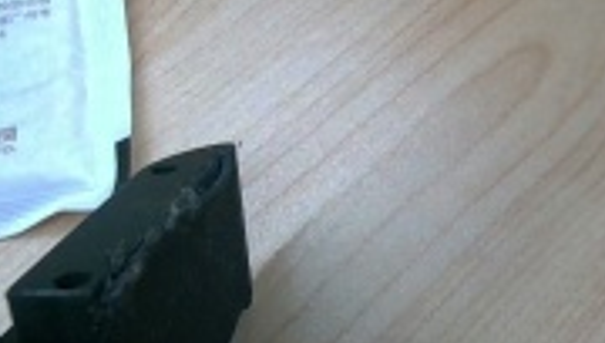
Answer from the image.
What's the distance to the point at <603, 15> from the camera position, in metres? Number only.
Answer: 0.116
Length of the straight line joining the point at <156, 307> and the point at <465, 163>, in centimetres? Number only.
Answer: 5.4
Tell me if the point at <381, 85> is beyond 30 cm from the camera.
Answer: no
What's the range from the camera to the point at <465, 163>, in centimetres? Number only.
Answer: 10.7
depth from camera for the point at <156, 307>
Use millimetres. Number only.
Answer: 70
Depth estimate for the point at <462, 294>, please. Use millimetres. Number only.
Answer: 97
